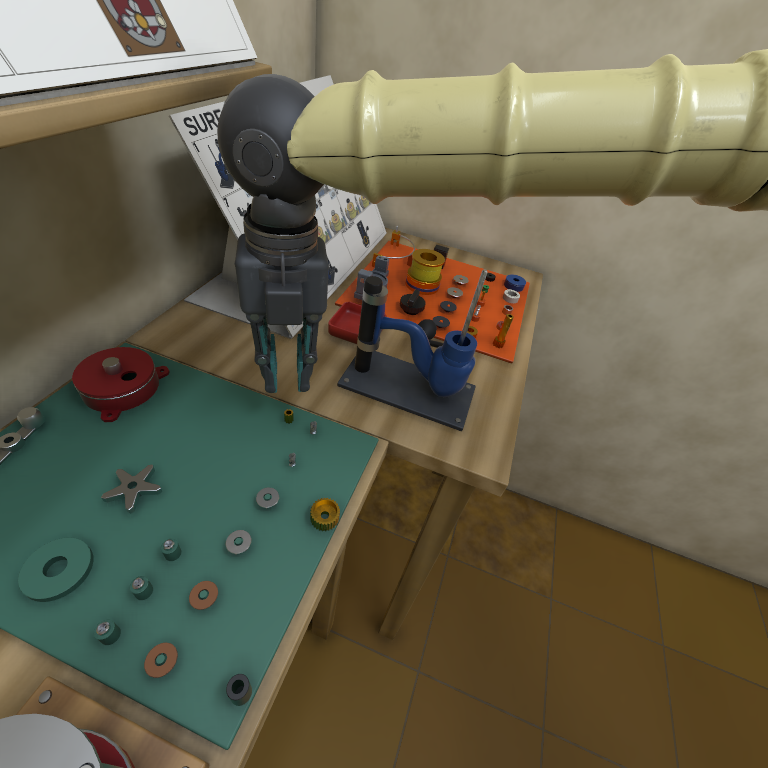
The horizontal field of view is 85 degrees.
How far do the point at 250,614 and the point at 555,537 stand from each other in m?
1.167

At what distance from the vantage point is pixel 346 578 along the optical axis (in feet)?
3.676

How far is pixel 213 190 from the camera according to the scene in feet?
1.699

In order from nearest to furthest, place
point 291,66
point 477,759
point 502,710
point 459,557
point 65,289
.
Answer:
1. point 65,289
2. point 291,66
3. point 477,759
4. point 502,710
5. point 459,557

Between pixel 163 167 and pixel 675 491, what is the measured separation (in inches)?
54.46

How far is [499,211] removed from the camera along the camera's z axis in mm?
853

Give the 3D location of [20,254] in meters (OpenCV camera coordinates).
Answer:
(-0.368, -0.131, 0.422)

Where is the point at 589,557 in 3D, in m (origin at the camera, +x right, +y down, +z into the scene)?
(0.620, 0.523, 1.259)

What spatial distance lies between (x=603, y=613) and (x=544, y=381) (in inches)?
26.33

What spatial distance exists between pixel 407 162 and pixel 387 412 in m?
0.331

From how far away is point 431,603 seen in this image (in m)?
1.105

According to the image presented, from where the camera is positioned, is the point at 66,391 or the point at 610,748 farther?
the point at 610,748

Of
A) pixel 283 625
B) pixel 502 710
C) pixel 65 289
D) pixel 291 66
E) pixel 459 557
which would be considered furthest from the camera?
pixel 459 557

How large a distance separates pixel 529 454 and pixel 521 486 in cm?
16.1

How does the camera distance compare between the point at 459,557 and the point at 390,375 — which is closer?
the point at 390,375

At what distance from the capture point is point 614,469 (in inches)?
46.53

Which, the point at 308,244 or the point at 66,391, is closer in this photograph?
the point at 308,244

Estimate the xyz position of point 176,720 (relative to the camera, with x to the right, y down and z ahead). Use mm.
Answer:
(-152, 246, 305)

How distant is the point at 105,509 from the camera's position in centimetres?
40.7

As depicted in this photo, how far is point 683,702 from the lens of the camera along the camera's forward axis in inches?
40.23

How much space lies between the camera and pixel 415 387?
58.4 cm

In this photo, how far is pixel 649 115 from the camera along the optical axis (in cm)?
24.5

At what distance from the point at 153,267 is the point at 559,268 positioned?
2.498 feet
